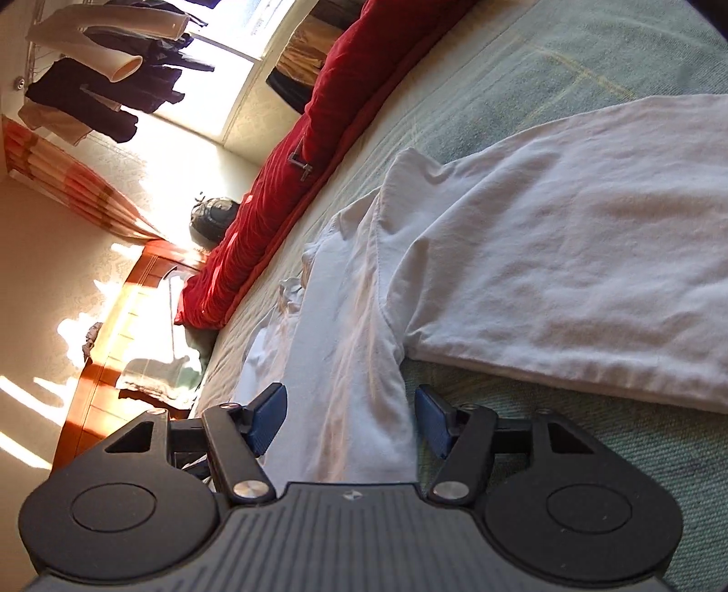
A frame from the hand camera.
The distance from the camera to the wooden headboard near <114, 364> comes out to 50.2 in.
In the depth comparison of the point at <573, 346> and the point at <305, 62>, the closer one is the point at <573, 346>.
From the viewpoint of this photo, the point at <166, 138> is 84.2 in away.
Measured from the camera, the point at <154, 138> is 81.3 in away.
